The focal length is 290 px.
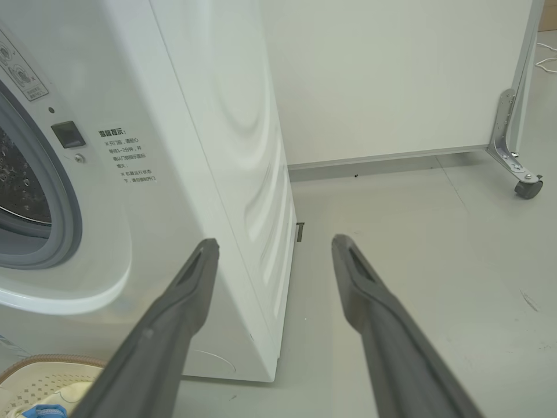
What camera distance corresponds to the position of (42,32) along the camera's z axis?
0.17 meters

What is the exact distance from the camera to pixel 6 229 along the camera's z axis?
39.1 cm

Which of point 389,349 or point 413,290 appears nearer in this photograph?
point 389,349

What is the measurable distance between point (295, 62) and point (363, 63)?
0.17 m

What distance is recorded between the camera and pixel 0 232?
38.9cm

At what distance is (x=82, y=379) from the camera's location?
462mm

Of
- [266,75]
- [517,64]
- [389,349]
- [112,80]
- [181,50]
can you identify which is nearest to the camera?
[389,349]

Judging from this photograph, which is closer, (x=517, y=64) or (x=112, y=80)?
(x=112, y=80)

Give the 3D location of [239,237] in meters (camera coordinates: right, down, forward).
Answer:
(-0.047, 0.035, 0.348)

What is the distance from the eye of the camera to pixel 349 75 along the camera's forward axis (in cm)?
74.2

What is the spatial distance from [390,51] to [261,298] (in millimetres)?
662

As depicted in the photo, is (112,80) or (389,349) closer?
(389,349)

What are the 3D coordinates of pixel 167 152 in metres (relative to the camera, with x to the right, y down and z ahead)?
(-0.085, -0.043, 0.220)

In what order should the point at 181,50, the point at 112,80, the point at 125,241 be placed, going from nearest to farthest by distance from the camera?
the point at 112,80 < the point at 181,50 < the point at 125,241

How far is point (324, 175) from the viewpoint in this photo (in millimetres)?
982

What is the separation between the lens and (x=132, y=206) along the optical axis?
0.26 meters

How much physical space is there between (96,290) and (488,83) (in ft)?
3.19

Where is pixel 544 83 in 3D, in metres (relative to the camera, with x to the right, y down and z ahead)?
(1.204, -0.566, 1.255)

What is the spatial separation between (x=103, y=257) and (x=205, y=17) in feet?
0.95

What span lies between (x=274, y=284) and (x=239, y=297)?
0.580 feet

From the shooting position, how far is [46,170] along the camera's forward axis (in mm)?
262

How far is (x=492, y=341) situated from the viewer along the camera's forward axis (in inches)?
18.89

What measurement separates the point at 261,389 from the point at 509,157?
857 mm
